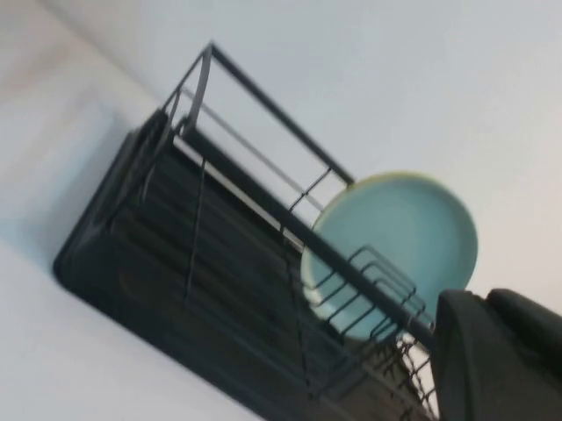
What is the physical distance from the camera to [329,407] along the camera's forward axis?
43.3cm

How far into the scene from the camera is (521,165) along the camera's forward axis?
767 millimetres

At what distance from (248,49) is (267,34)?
3.1 cm

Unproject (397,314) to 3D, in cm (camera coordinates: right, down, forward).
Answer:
(9.4, 7.5, 40.9)

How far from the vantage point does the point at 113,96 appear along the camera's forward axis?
2.199ft

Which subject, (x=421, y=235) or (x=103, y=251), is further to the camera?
(x=421, y=235)

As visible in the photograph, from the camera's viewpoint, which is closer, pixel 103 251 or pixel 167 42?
pixel 103 251

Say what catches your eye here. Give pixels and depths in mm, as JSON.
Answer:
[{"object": "plate", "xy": [395, 238], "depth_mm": 576}]

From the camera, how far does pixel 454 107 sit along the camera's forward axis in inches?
28.68

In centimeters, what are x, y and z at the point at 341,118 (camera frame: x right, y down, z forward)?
(9.1, -13.7, 73.7)

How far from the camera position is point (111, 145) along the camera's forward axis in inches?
22.63

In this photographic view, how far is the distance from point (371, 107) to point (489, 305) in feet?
2.127

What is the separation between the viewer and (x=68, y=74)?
624 millimetres

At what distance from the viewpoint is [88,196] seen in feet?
1.528

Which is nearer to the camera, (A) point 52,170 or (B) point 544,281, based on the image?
(A) point 52,170

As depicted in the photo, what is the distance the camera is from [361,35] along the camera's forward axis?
68.7 centimetres

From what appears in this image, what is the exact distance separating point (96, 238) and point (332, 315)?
0.935ft

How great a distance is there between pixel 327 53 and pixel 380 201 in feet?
0.819
